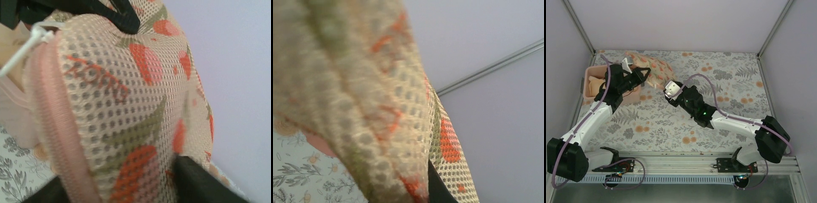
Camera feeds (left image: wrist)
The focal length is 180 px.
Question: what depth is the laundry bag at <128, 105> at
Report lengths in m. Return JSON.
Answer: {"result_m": 0.06}

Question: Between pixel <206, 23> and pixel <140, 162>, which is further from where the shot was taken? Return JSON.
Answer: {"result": "pixel <206, 23>"}

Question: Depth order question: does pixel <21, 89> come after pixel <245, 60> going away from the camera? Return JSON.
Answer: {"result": false}

